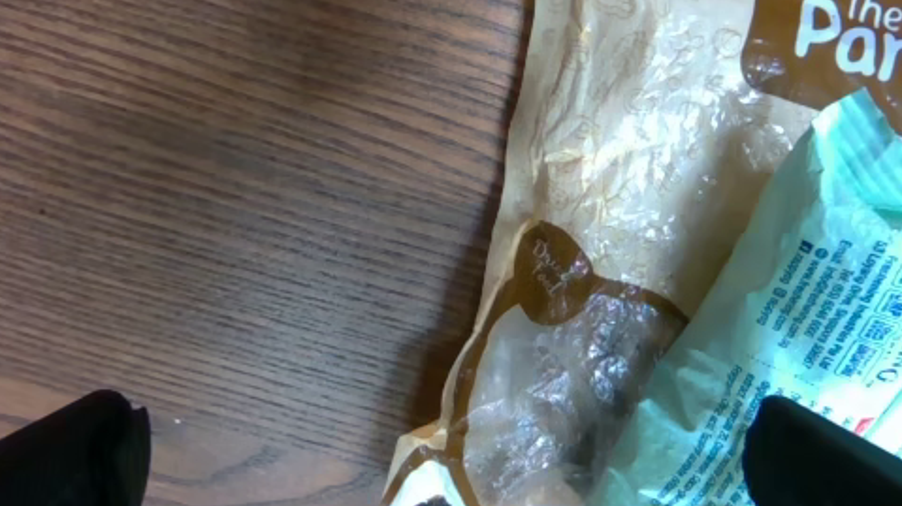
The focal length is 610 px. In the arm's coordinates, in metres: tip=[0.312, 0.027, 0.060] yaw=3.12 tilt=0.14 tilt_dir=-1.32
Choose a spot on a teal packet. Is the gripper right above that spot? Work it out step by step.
Teal packet: pixel (855, 320)
Where the gripper would land: (436, 255)
Offset right in the picture ≈ 0.067 m
Offset up in the picture ≈ 0.017 m (as if seen from straight overhead; perspective puts the point's pixel below the landing spot)
Picture right, in the arm's axes = (cos(yaw), sin(yaw)) = (cos(3.12), sin(3.12)) = (-1.000, 0.022)
Picture up, in the arm's axes = (-sin(yaw), cos(yaw)) = (-0.022, -1.000)
Move = offset right × picture right + offset up × picture up = 0.067 × (-1.000, 0.022) + 0.017 × (-0.022, -1.000) = (-0.067, -0.016) m
New position = tip + move = (0.312, 0.027) + (-0.067, -0.016) = (0.245, 0.011) m
Length of the move = √((-0.067)² + (-0.016)²) = 0.069 m
Lined up (within 0.02 m)? 0.069 ≥ 0.02, so no
